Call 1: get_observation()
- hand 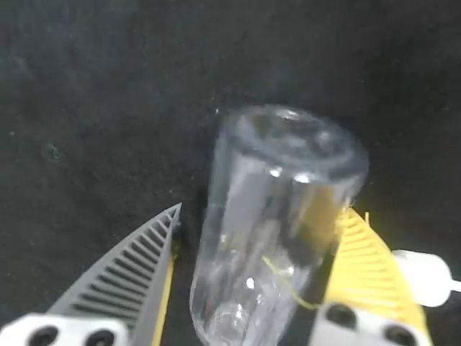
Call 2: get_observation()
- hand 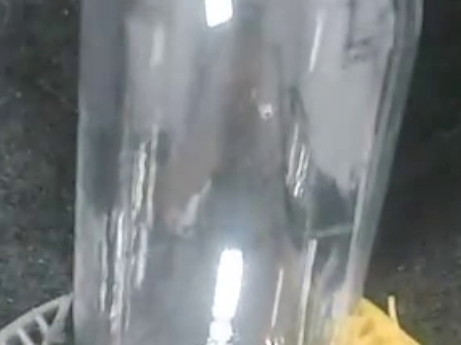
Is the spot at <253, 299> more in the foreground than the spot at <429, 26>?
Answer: Yes
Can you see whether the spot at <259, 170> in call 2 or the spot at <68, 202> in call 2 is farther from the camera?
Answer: spot at <68, 202> in call 2
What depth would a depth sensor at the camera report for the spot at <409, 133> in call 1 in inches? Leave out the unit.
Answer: 5.1
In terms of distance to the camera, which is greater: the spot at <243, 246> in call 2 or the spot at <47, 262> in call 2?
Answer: spot at <47, 262> in call 2
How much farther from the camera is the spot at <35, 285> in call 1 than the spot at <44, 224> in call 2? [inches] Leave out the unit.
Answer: 0.9
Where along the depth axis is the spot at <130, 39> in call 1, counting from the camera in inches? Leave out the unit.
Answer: 4.5
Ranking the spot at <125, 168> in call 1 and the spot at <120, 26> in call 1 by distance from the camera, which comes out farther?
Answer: spot at <125, 168> in call 1
